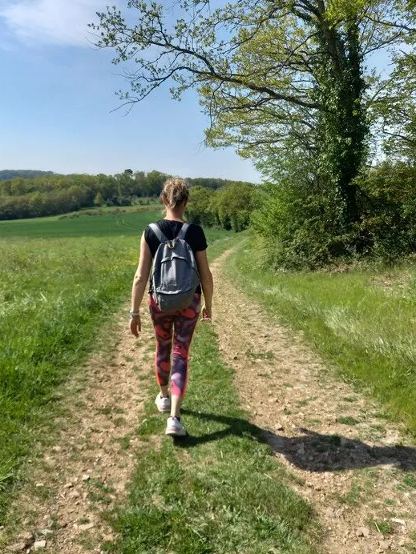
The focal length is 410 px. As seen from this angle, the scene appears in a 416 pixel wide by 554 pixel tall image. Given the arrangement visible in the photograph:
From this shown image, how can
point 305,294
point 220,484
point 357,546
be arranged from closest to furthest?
point 357,546, point 220,484, point 305,294

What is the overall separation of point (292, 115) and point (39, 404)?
1482 centimetres

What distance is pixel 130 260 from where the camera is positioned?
17484 millimetres

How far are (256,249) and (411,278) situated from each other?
10.1m

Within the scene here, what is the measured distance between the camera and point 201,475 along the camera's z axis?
10.8ft

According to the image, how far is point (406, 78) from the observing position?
40.2 feet

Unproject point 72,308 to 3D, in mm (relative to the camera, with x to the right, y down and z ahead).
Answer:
(-2772, 650, 8214)

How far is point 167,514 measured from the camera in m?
2.86

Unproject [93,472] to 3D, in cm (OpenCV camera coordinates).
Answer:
(-99, 169, 343)

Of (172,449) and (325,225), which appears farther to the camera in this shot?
(325,225)

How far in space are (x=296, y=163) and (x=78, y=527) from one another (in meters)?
14.7

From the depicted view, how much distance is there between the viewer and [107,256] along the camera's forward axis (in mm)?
18601

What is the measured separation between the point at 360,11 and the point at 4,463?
1252 centimetres

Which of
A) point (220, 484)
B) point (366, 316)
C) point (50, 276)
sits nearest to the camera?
point (220, 484)

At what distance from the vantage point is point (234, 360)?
6057 mm

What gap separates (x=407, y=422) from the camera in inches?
162

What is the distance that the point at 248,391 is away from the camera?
5002 mm

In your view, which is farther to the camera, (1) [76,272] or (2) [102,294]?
(1) [76,272]

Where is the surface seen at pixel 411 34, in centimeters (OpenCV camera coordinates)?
(581, -695, 1198)

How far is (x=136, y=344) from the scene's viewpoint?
22.6 feet

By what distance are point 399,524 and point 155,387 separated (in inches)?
120

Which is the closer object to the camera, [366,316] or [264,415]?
[264,415]

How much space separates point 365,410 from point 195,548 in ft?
8.86
